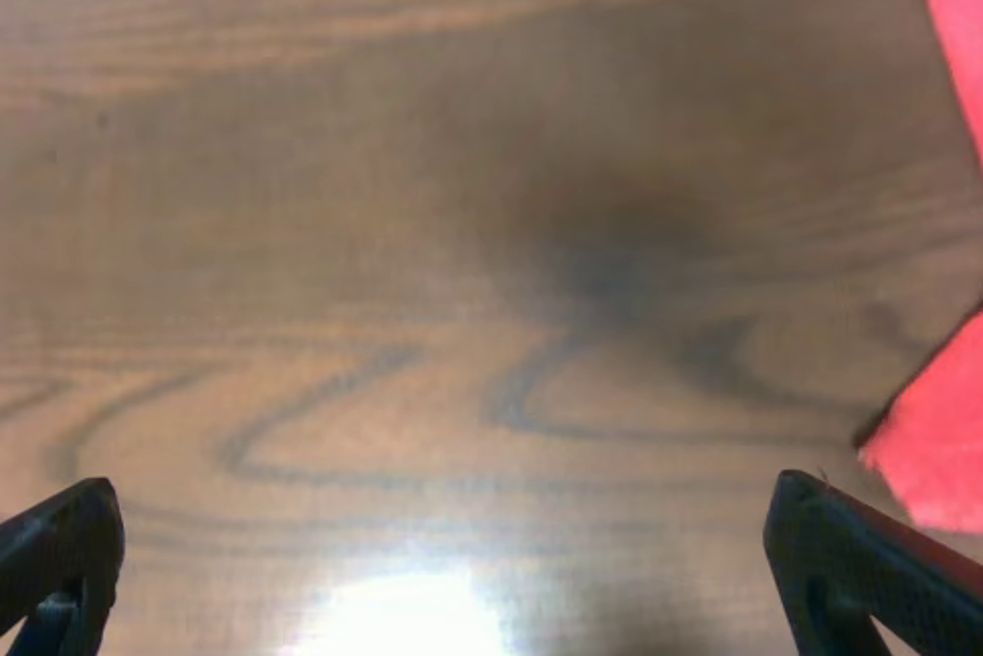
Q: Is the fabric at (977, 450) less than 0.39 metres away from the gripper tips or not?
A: Yes.
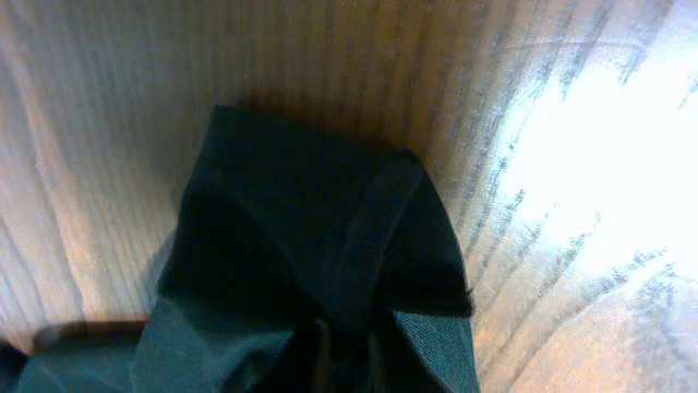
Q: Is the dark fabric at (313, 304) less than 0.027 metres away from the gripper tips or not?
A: Yes.
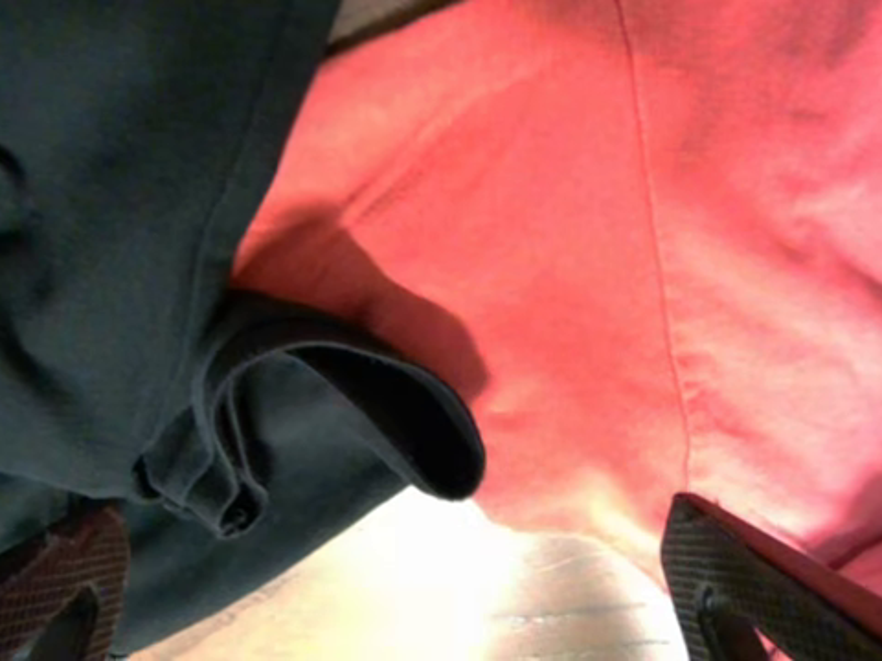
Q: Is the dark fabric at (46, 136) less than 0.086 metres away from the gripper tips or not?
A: No.
